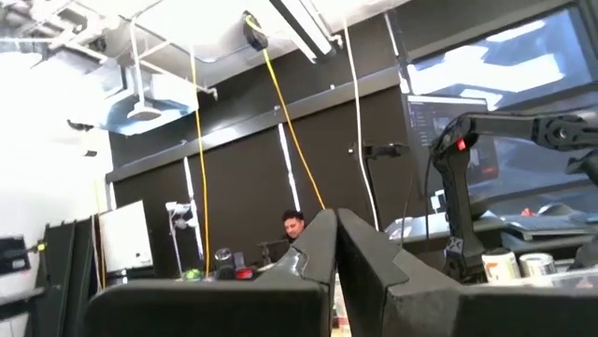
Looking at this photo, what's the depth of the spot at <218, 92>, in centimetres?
398.1 cm from the camera.

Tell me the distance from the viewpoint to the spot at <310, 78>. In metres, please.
Approximately 3.514 m.

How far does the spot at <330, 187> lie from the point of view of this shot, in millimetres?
Close to 3247 mm.

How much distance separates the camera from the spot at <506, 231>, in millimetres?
I'd say 1045 mm.

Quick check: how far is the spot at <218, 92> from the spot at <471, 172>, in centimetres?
About 343.7 cm.

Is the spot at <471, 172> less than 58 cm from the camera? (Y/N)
N

